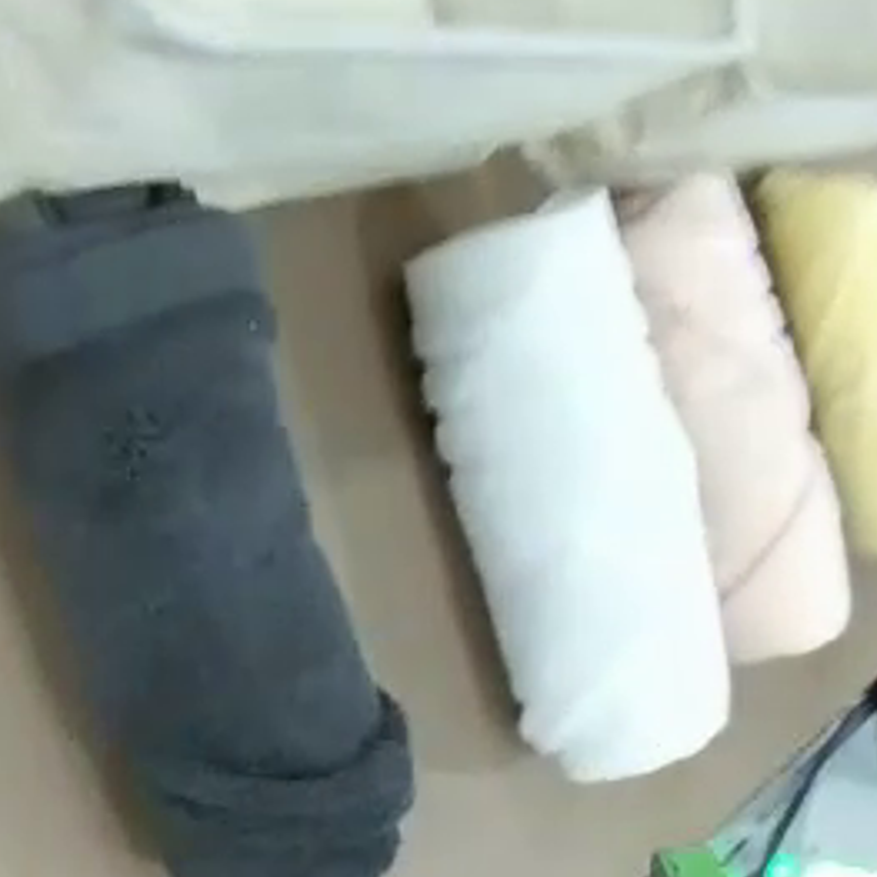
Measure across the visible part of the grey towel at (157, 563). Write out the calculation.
True span ≈ 7.2 cm
Endpoints: (46, 598), (308, 517)
Span in pixels = √((308 − 46)² + (598 − 517)²) = 274 px
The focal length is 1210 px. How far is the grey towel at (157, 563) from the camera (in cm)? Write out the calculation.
Depth = focal length × true span / span in pixels = 1210 × 7.2 / 274 = 31.8 cm
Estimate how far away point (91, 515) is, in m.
0.296
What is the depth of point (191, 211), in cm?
30.2
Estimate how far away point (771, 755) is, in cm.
59.4
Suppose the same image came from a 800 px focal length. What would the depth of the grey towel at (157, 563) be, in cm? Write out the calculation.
Depth = focal length × true span / span in pixels = 800 × 7.2 / 274 = 21.0 cm
